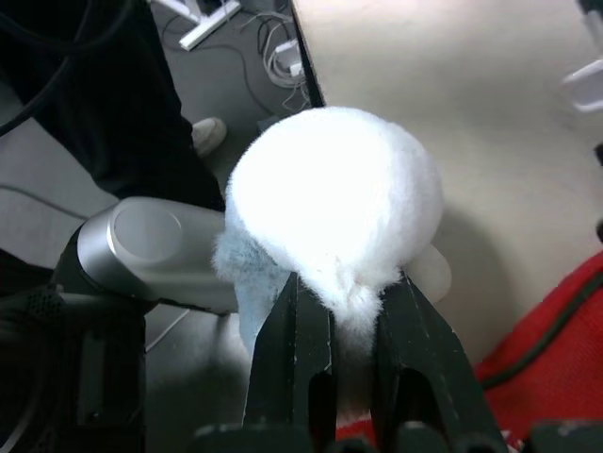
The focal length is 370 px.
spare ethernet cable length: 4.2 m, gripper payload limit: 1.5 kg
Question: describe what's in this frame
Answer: A wrist camera view of dark gripper jaws pinching a fluffy white item beside a pale tabletop, with red fabric at lower right and a silver and black robot part, cables and someone's leg on the left.

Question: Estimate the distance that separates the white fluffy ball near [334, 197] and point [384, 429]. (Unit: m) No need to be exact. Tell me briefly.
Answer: About 0.04 m, straight-line.

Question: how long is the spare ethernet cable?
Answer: The spare ethernet cable is 4.2 m long.

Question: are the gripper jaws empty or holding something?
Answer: They're holding something.

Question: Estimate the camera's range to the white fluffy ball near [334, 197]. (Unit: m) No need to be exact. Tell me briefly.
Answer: 0.08 m, roughly.

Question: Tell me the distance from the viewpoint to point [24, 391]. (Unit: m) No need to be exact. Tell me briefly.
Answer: It's roughly 0.20 m from the lens.

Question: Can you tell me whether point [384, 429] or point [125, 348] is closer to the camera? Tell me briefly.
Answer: Point [384, 429], I think.

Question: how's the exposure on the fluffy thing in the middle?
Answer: Overexposed, blown out on top

